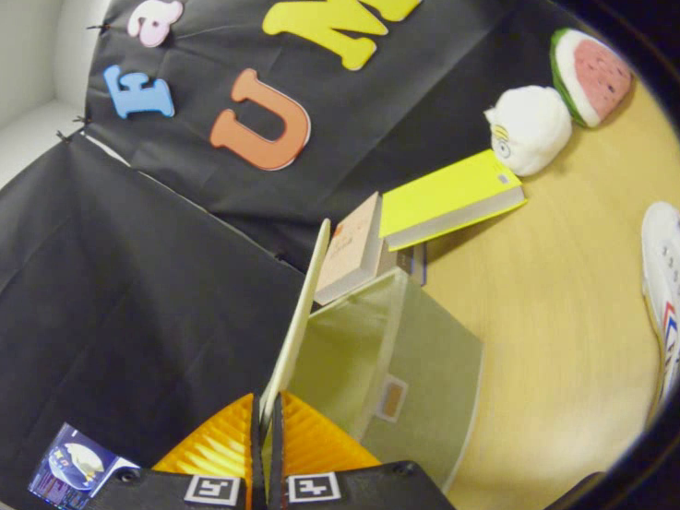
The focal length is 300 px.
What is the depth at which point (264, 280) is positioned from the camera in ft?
3.34

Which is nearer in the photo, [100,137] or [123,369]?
[123,369]

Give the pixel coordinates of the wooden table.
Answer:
[554, 317]

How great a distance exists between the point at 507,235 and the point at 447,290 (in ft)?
0.49

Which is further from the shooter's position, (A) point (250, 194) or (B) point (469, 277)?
(A) point (250, 194)

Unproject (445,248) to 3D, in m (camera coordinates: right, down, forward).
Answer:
(0.214, -0.017, 0.574)

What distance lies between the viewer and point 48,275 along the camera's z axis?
0.64 m

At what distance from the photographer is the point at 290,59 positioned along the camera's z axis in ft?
2.03

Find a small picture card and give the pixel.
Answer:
[74,469]

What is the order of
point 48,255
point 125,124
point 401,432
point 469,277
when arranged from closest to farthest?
point 401,432 → point 469,277 → point 48,255 → point 125,124

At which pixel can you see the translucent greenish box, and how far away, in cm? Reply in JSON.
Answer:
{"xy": [406, 363], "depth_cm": 23.1}

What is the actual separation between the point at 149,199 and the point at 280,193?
50.4cm

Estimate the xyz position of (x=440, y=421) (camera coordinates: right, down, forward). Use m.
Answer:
(0.109, 0.175, 0.229)

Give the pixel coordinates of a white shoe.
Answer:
(672, 285)

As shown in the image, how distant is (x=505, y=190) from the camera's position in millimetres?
425

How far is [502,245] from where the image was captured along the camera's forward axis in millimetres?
437

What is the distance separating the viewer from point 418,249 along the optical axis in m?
0.58

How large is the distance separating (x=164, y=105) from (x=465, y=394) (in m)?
1.15

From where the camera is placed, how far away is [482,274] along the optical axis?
1.443ft

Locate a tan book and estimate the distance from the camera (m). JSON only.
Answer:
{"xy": [352, 248], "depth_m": 0.597}

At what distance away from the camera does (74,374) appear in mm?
580

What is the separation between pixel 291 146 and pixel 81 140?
1007 millimetres

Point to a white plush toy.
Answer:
(530, 128)
